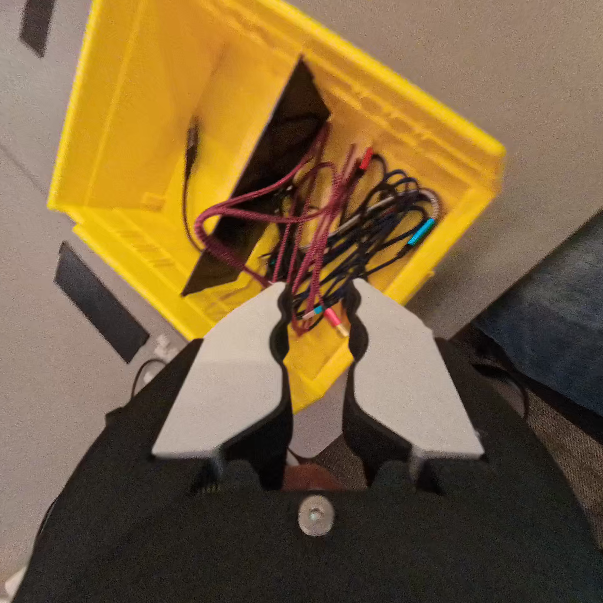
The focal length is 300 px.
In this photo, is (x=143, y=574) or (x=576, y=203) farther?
(x=576, y=203)

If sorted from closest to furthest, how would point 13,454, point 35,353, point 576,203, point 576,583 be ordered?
1. point 576,583
2. point 576,203
3. point 35,353
4. point 13,454

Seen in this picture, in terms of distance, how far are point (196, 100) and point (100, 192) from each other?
0.13 m

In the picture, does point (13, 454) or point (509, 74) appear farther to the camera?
point (13, 454)

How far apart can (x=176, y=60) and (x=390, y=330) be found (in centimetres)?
31.3

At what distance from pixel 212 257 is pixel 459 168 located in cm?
19.8

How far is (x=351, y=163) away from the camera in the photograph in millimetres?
259

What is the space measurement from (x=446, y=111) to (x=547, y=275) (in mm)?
175

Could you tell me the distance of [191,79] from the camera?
290 millimetres

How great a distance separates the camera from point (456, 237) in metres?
0.20

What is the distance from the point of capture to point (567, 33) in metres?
0.19

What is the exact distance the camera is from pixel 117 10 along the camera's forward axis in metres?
0.23

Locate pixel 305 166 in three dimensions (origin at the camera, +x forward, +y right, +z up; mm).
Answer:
(277, 5, 123)

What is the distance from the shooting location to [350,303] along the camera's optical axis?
0.12m

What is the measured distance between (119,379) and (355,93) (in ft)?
1.60

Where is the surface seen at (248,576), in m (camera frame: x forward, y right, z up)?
(0.042, -0.007, -0.039)

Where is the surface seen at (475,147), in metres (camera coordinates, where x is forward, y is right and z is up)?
(0.146, 0.087, 0.077)

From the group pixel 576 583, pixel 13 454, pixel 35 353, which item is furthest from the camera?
pixel 13 454

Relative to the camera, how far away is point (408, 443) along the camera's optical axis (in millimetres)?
61

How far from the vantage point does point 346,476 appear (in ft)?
3.71

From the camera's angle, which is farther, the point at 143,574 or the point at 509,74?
the point at 509,74

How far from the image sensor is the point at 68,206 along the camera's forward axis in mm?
286

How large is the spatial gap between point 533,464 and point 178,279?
28.2 cm
